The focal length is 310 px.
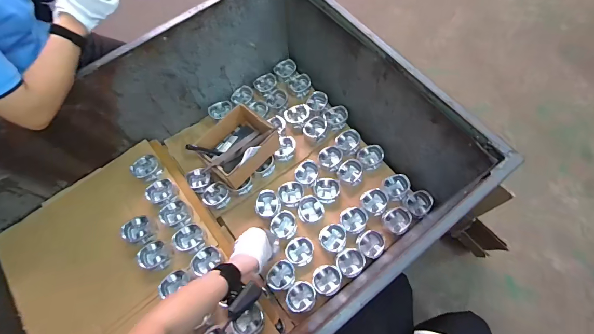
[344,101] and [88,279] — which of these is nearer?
[88,279]

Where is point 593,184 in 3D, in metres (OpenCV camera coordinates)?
(1.189, 0.072, 1.248)

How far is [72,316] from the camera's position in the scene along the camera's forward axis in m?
0.76

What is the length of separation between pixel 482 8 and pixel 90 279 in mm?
1979

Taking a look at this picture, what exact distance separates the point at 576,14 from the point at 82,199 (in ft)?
7.89

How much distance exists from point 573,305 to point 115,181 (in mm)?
1534

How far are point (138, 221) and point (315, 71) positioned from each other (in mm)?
694

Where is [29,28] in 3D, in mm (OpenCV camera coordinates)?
(-617, -320, 717)

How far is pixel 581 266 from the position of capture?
3.542ft

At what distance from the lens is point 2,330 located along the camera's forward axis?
3.592ft

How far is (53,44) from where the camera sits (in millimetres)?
646

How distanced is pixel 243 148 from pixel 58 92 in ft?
1.45

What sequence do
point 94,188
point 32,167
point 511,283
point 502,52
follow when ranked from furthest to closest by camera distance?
point 502,52 → point 511,283 → point 94,188 → point 32,167

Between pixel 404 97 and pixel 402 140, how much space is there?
167 millimetres

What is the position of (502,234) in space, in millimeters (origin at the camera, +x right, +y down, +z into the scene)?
(777, 254, 1173)

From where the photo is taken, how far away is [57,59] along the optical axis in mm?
655

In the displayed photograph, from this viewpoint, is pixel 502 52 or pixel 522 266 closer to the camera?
pixel 522 266

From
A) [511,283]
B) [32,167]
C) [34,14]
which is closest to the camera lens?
[34,14]

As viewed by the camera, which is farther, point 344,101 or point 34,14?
point 344,101

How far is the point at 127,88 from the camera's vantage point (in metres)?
0.82

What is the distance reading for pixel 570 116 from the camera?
4.380 feet

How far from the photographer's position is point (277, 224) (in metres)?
0.88

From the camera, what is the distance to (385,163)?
3.185 feet
